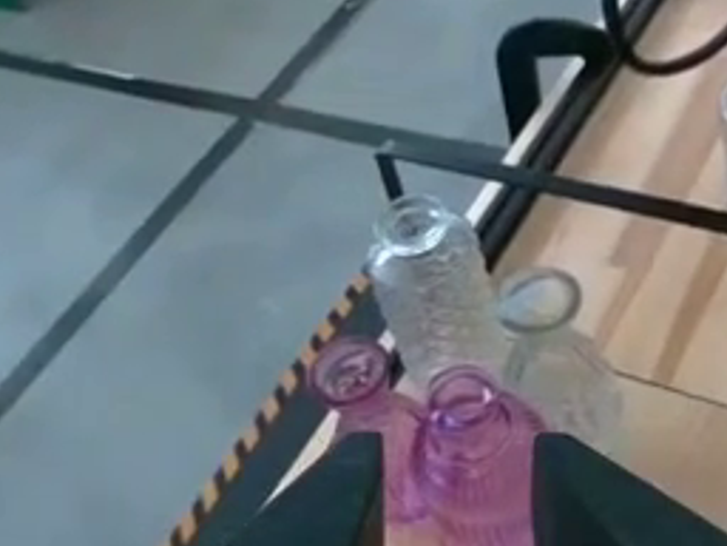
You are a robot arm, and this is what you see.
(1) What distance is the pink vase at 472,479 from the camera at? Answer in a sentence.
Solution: The depth of the pink vase at 472,479 is 0.37 m.
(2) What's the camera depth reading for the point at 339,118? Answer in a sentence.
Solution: In this image, the depth of the point at 339,118 is roughly 2.28 m.
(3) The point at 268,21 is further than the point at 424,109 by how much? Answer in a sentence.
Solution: Relative to the camera, the point at 268,21 is deeper than the point at 424,109 by 0.49 m.
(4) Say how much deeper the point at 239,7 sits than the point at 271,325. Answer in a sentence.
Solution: Subtracting the depth of the point at 271,325 from that of the point at 239,7 gives 0.94 m.
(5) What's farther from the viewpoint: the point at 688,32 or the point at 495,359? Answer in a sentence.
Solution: When the point at 688,32 and the point at 495,359 are compared by camera distance, the farther is the point at 688,32.
